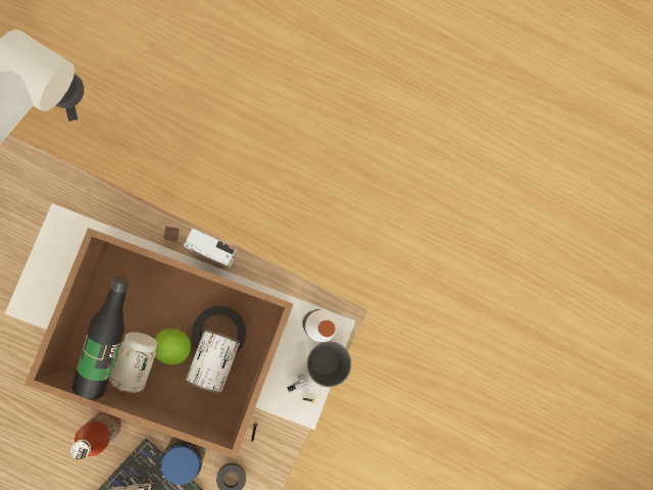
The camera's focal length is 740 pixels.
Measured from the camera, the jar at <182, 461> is 1.4 m away.
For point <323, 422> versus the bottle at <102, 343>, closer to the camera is the bottle at <102, 343>.
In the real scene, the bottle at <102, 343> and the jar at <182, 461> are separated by 0.3 m, point to point.
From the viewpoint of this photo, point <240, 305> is 1.5 m away.
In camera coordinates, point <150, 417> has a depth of 1.4 m.
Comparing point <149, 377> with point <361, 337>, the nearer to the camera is point <149, 377>.
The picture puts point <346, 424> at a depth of 2.3 m.
